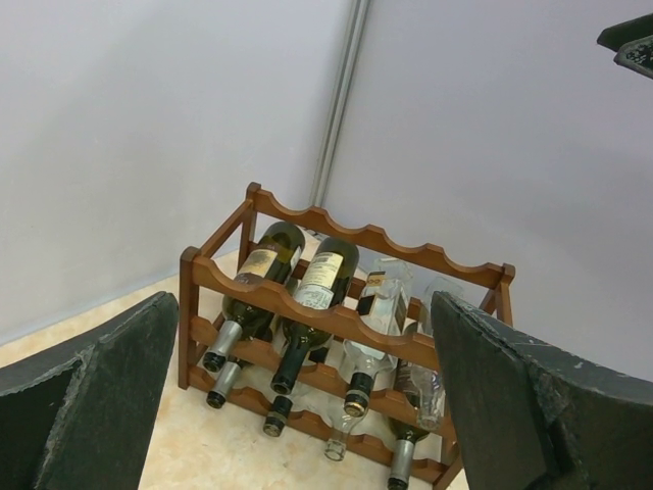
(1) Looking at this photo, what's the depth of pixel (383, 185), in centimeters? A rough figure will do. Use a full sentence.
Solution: The estimated depth of pixel (383, 185) from the camera is 102 centimeters.
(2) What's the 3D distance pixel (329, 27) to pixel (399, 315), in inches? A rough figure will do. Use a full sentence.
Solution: The straight-line distance between pixel (329, 27) and pixel (399, 315) is 24 inches.
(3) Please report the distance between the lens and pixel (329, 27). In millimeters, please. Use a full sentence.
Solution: Measured from the camera, pixel (329, 27) is 899 millimeters away.
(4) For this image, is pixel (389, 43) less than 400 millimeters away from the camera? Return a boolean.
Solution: False
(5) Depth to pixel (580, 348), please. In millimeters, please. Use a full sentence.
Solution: The range from the camera to pixel (580, 348) is 842 millimeters.
